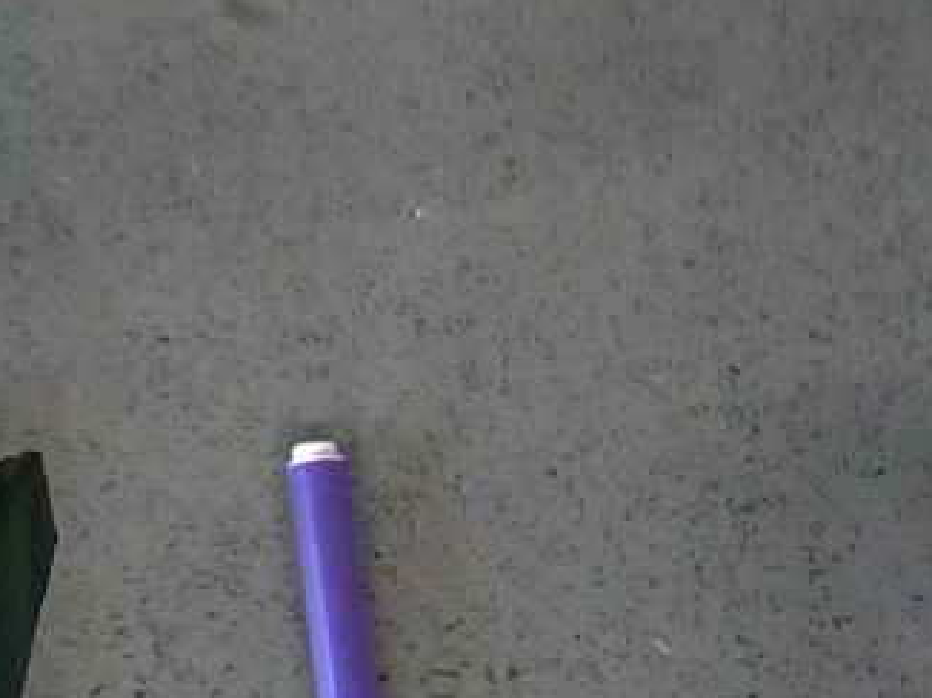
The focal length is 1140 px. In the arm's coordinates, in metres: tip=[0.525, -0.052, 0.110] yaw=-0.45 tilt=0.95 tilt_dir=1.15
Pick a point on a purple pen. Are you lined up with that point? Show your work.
Purple pen: at (335, 610)
Where the gripper would land if lowered straight down: (443, 682)
Gap right in the picture ≈ -0.027 m
Gap up in the picture ≈ 0.015 m
Picture right, in the arm's axes = (cos(yaw), sin(yaw)) = (cos(-0.45), sin(-0.45)) = (0.900, -0.435)
Picture up, in the arm's axes = (-sin(yaw), cos(yaw)) = (0.435, 0.900)
Move = gap right × picture right + gap up × picture up = -0.027 × (0.900, -0.435) + 0.015 × (0.435, 0.900) = (-0.018, 0.025) m
Target = tip + move = (0.525, -0.052) + (-0.018, 0.025) = (0.507, -0.027) m
Distance to move = √((-0.018)² + 0.025²) = 0.031 m
Lined up (within 0.02 m)? 0.031 ≥ 0.02, so no
